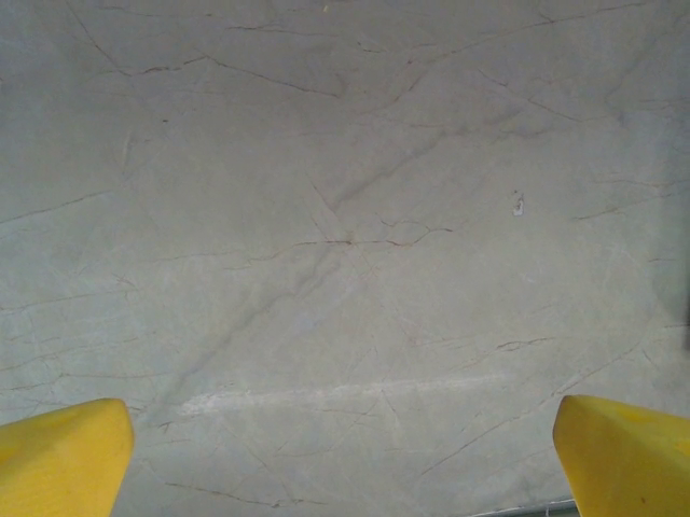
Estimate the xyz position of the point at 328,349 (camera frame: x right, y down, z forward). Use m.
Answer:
(-0.005, 0.043, 0.204)

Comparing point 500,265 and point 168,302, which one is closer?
point 168,302

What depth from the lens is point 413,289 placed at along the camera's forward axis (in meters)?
0.208

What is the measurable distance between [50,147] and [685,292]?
1.069 feet

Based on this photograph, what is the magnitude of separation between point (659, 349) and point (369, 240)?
0.583 feet

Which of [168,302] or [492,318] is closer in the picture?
[168,302]

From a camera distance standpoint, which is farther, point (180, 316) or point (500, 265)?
point (500, 265)

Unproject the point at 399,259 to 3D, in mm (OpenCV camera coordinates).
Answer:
(29, 0, 205)

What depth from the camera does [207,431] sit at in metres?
0.198

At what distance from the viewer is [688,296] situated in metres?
0.233

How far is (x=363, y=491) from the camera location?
0.699ft

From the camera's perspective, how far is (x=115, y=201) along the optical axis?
0.183 m

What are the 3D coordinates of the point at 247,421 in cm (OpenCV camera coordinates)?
(-4.3, 7.7, 20.0)

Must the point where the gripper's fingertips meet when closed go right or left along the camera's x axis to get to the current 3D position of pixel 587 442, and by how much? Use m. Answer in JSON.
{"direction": "right", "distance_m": 0.048}

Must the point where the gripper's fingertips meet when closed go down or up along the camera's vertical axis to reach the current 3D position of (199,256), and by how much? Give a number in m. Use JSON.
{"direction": "up", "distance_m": 0.037}

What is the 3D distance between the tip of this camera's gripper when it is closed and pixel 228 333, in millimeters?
115

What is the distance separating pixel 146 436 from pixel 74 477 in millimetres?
133

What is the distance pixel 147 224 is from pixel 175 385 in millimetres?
74

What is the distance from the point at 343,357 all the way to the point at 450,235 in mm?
79

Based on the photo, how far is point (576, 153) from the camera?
0.707 ft

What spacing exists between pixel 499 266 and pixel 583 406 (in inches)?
5.40

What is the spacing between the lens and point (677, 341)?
9.26 inches

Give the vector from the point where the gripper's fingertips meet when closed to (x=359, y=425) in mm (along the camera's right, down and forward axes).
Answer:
(9, 47, 117)

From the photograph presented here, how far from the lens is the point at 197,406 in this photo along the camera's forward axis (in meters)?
0.196

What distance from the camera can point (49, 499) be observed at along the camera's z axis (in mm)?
68
